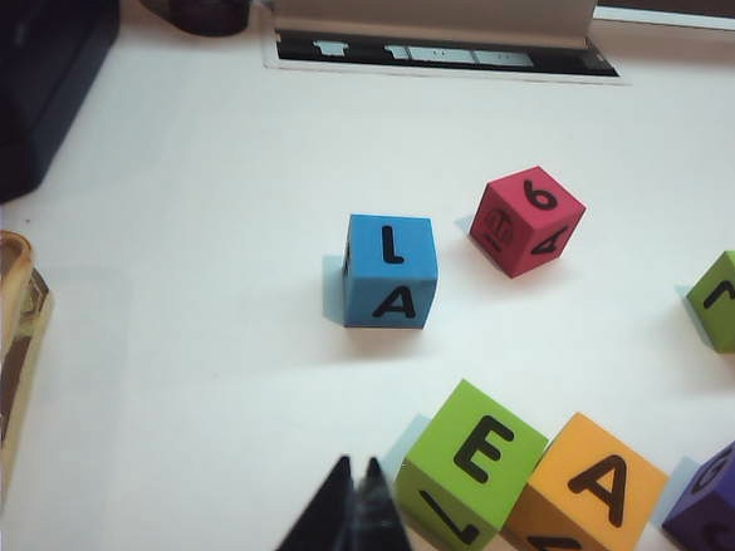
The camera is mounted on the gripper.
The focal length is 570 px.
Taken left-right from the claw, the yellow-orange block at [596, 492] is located 8.9 cm right.
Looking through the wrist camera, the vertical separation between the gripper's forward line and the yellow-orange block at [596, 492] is 13.7 cm down.
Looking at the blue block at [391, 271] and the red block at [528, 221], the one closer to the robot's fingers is the blue block.
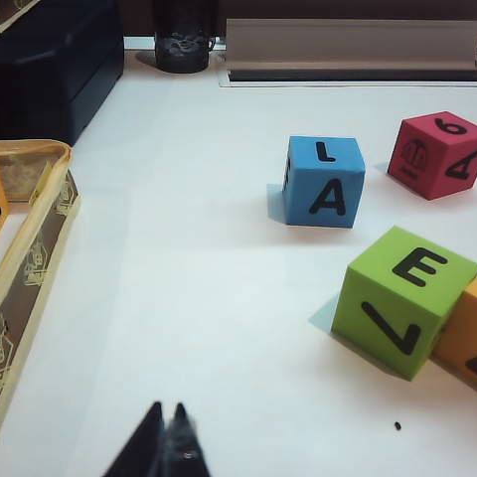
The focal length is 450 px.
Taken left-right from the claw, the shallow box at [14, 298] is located 9.8 cm left.
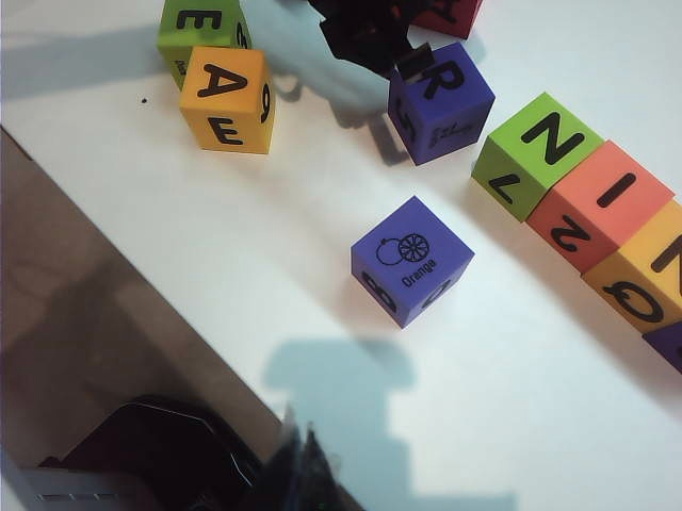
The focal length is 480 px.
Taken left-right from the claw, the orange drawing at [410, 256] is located 4.2 cm right.
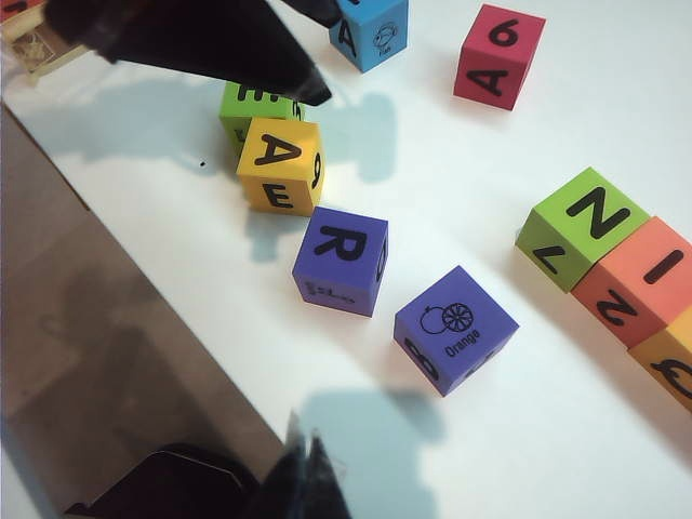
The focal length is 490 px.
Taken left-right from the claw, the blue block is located 1.8 cm right.
